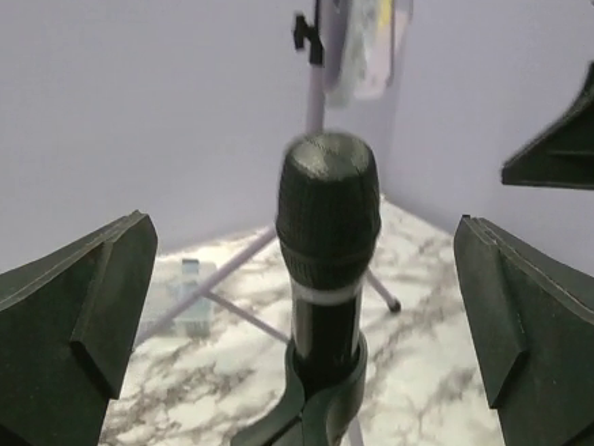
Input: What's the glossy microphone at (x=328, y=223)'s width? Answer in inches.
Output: 1.4
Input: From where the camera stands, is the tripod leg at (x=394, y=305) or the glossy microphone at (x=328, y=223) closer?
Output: glossy microphone
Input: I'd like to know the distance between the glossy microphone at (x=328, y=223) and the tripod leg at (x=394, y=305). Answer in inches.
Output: 27.3
